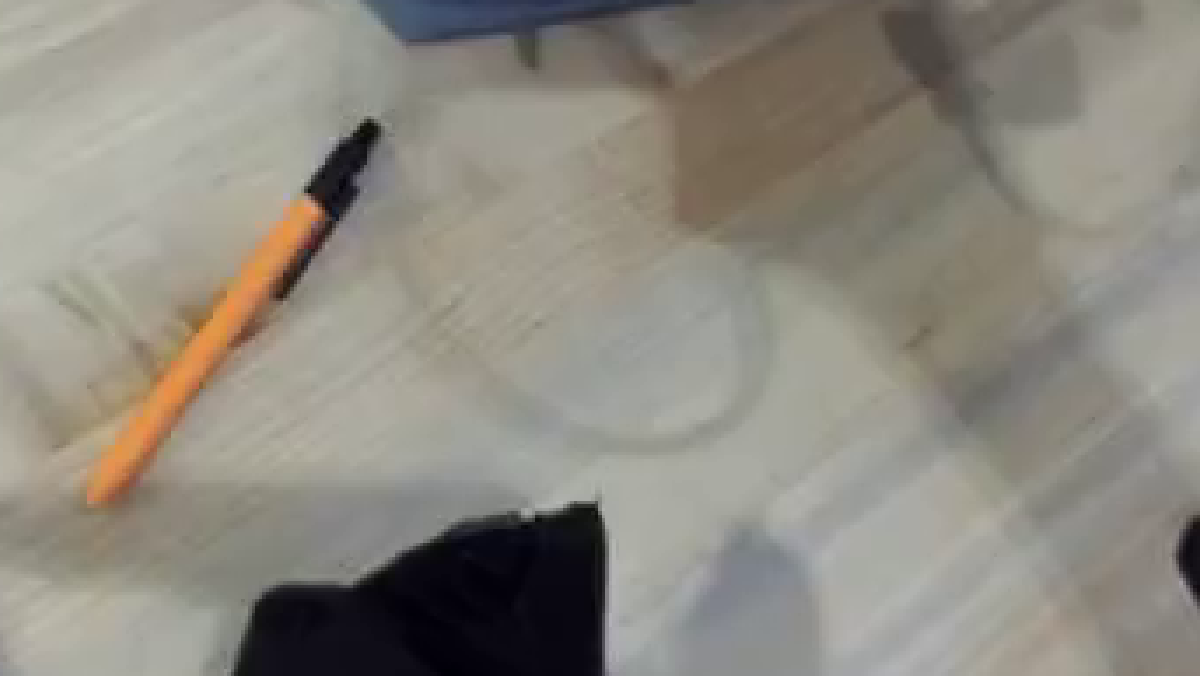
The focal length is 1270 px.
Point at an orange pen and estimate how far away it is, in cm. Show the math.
Pixel: (281, 257)
Edge pixels: (99, 506), (375, 127)
Size in pixels = sqrt((375 - 99)^2 + (506 - 127)^2) = 469 px
Real size ≈ 14.5 cm
Distance from the camera = focal length * real size / size in pixels = 1270 * 14.5 / 469 = 39.3 cm
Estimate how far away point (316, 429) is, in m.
0.40
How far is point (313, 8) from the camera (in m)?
0.41
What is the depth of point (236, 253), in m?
0.40
